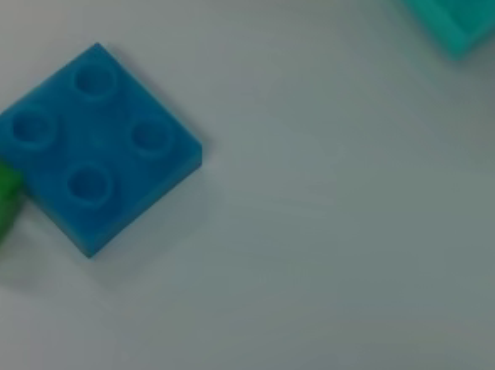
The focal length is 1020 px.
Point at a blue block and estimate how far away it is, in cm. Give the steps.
Position in the image: (95, 147)
Opposite edges: (37, 90), (149, 206)
Size in the image = √((149 - 37)² + (206 - 90)²) = 161 px
Real size ≈ 3.1 cm
Depth = focal length × real size / size in the image = 1020 × 3.1 / 161 = 19.6 cm
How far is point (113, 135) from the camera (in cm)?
20.4
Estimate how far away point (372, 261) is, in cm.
21.6
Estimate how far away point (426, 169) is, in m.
0.225
